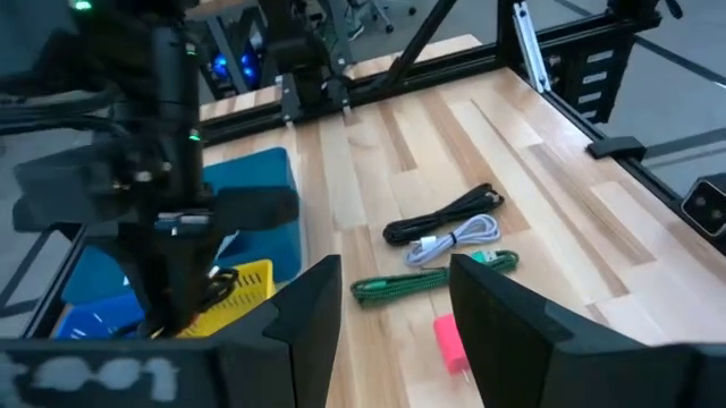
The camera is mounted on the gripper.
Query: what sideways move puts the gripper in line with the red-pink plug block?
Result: 2.3 in to the right.
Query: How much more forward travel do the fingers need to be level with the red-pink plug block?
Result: Approx. 6.6 in.
